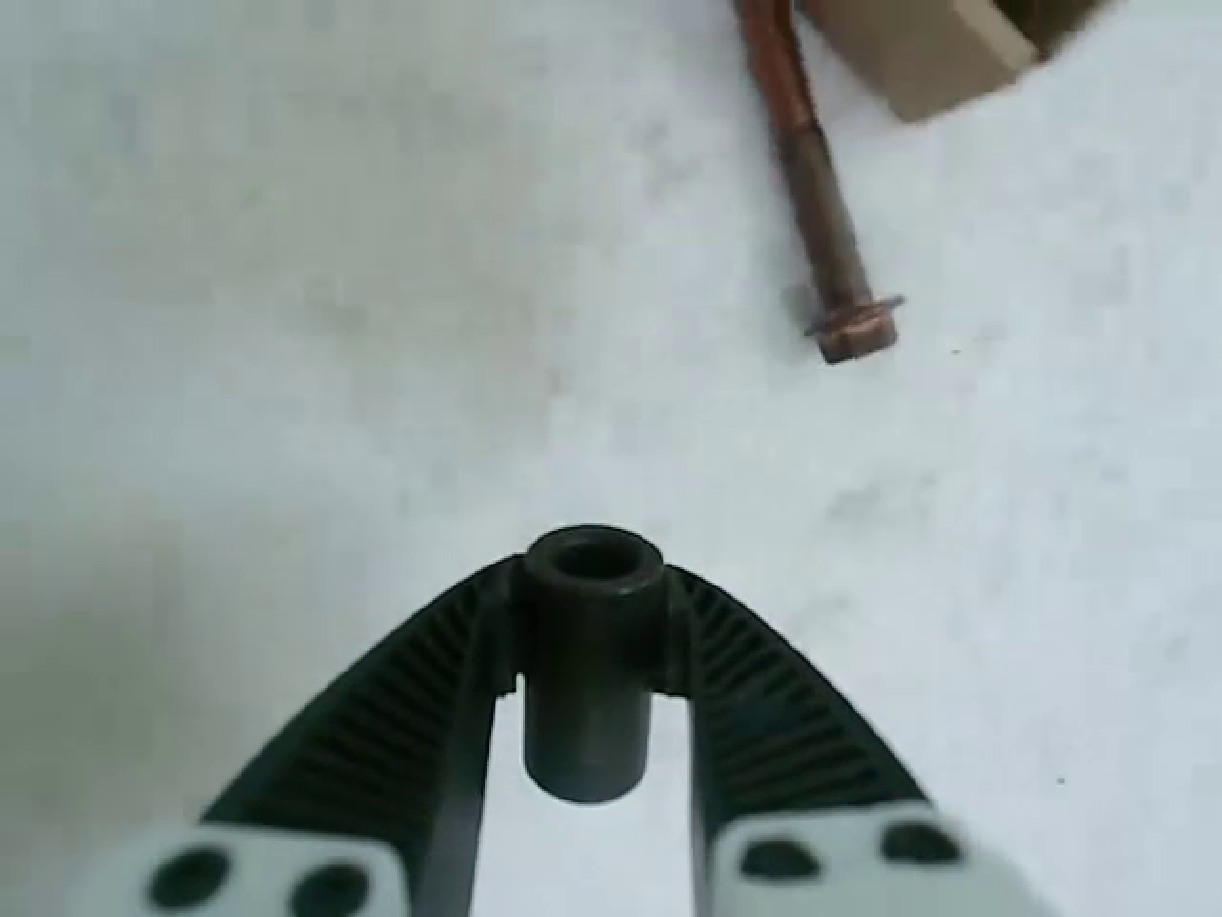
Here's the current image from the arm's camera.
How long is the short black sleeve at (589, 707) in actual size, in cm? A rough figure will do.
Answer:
Looks like 4 centimeters.
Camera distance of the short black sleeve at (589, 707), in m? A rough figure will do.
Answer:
0.12 meters or so.
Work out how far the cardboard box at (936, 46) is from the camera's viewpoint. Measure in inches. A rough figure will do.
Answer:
I'd estimate 6 inches.
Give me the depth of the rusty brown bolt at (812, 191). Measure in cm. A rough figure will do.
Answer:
It's about 17 centimeters away.
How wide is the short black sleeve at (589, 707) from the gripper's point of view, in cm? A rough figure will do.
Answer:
It's about 2 centimeters across.
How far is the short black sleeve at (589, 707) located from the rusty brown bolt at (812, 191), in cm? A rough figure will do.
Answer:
Just about 11 centimeters.
